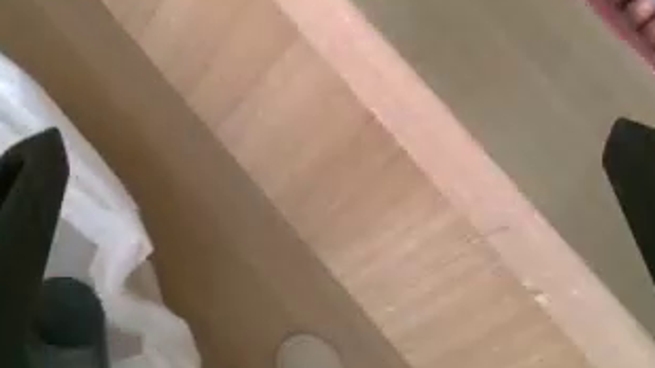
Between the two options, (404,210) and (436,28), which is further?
(404,210)

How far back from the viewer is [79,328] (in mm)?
270

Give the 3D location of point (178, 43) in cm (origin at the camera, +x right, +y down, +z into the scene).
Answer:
(-11.3, -10.5, 51.3)

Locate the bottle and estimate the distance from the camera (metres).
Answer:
[62, 358], 0.264 metres

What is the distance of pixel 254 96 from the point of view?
49.3cm

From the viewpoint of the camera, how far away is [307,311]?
487 millimetres

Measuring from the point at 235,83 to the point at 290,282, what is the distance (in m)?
0.148

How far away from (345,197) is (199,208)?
10.3cm

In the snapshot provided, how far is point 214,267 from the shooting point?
466 mm

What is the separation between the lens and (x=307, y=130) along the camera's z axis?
479mm

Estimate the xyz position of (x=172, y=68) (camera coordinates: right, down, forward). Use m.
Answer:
(-0.121, -0.088, 0.525)

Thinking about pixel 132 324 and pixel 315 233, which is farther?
pixel 315 233

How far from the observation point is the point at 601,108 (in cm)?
29.9

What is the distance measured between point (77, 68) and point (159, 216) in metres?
0.126

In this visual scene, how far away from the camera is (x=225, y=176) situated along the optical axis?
1.676 feet

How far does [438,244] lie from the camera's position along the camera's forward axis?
457 mm

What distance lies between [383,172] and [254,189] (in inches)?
4.41

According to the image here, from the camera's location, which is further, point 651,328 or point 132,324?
point 132,324
